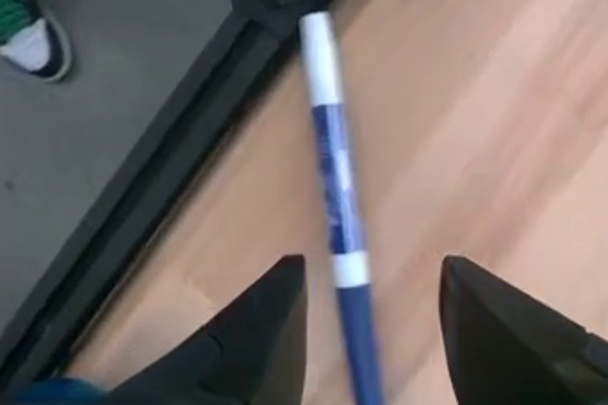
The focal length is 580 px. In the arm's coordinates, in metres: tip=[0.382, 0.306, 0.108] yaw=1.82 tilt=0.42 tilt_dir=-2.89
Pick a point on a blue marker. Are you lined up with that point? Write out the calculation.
Blue marker: at (339, 213)
Spot straight below the gripper: (352, 274)
Offset right in the image ≈ -0.004 m
Offset up in the image ≈ 0.021 m
Image right, in the arm's axes = (cos(yaw), sin(yaw)) = (cos(1.82), sin(1.82)) = (-0.247, 0.969)
Image up, in the arm's axes = (-sin(yaw), cos(yaw)) = (-0.969, -0.247)
Move = offset right * image right + offset up * image up = -0.004 * (-0.247, 0.969) + 0.021 * (-0.969, -0.247) = (-0.019, -0.009) m
Goal = tip + move = (0.382, 0.306) + (-0.019, -0.009) = (0.363, 0.297) m
Length of the move = sqrt((-0.019)^2 + (-0.009)^2) = 0.021 m
Lined up (within 0.02 m)? 0.021 >= 0.02, so no
